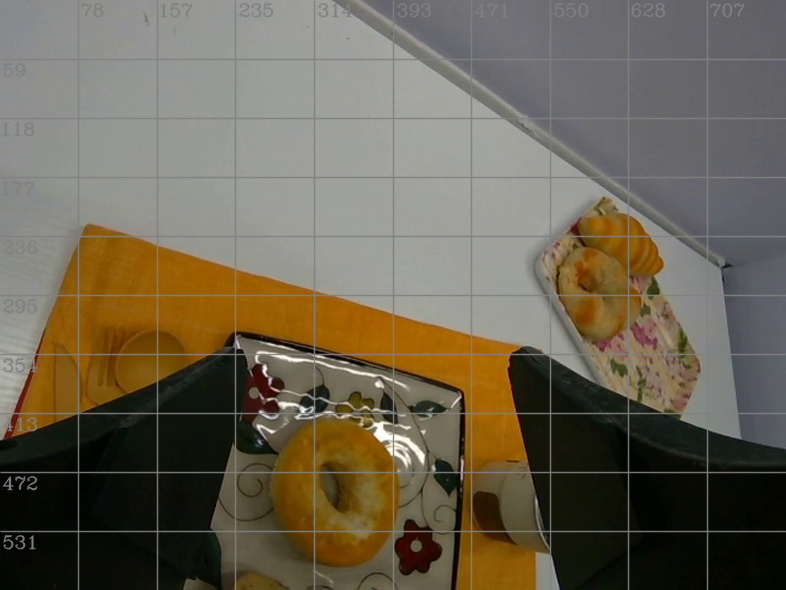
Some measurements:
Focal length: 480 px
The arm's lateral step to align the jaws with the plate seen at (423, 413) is 2.8 cm right.
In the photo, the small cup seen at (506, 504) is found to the right of the gripper.
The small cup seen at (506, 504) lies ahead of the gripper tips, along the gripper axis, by 3.2 cm.
